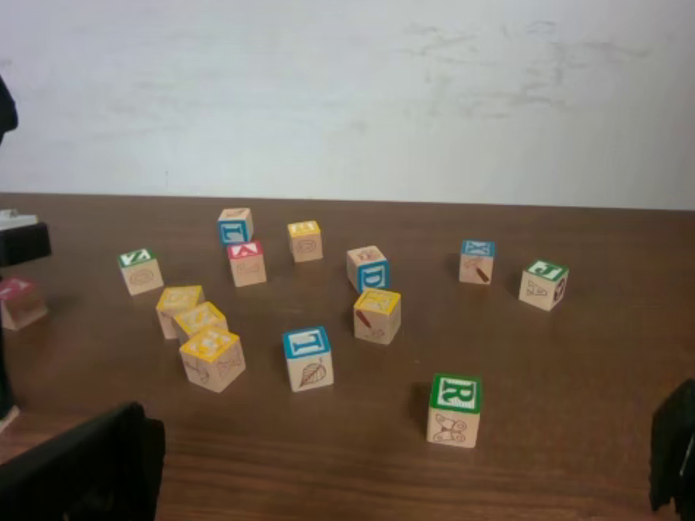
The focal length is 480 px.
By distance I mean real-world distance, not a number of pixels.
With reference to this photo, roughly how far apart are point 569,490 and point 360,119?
0.465m

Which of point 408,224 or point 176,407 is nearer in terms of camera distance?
point 176,407

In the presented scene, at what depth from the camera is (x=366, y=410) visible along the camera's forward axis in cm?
32.3

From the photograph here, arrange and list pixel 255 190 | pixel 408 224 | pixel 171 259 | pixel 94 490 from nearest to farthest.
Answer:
pixel 94 490 → pixel 171 259 → pixel 408 224 → pixel 255 190

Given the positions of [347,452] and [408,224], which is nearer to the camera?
[347,452]

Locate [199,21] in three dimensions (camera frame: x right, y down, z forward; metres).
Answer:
(-0.172, -0.280, 0.564)

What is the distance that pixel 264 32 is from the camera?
1.837 feet

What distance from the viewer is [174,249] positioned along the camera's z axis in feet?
1.779

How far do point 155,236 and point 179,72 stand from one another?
0.206 metres

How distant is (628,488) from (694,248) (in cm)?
36.1

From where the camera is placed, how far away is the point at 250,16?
1.814ft

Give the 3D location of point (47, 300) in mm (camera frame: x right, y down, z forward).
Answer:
(-280, 38, 463)

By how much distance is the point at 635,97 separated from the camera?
1.786 ft

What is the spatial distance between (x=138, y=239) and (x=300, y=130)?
23.5 cm

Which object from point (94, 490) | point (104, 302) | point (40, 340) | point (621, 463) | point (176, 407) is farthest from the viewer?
point (104, 302)

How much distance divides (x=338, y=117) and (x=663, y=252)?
0.408m

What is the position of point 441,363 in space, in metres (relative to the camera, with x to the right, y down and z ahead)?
(0.072, 0.079, 0.360)

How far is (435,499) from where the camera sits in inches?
10.37

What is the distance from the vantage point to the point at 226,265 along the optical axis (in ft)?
1.664

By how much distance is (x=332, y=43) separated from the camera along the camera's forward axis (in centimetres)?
55.4

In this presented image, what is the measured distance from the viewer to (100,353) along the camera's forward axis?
1.288 feet

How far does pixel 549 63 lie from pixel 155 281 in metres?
0.494

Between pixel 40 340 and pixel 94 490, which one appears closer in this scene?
pixel 94 490
